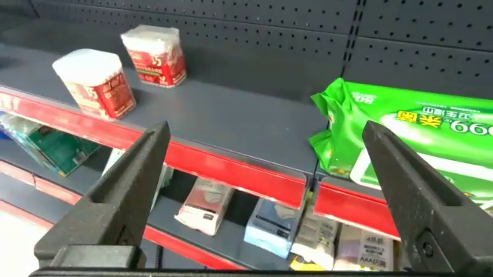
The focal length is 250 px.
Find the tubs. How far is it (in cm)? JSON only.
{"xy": [97, 81], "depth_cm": 33.7}
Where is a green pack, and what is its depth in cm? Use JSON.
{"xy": [417, 135], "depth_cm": 20.3}
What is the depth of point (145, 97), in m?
0.426
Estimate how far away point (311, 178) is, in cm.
30.1
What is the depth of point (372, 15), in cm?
41.9
